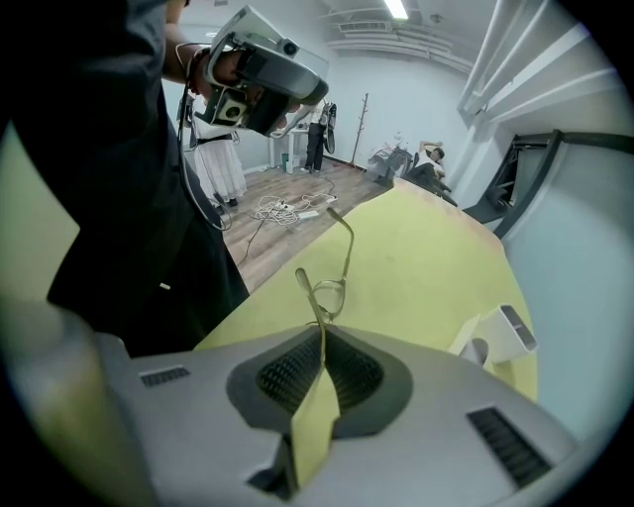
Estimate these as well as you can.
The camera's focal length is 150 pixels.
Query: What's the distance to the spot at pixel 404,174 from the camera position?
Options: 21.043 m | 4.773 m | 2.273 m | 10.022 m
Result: 2.273 m
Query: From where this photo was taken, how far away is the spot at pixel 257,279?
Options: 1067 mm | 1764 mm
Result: 1067 mm
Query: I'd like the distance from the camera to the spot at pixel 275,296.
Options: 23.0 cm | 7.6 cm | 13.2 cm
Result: 23.0 cm
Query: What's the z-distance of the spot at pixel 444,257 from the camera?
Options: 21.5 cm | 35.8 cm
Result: 35.8 cm
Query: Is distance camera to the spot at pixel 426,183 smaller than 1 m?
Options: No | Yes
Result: No
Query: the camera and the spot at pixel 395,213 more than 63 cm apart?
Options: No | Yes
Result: No
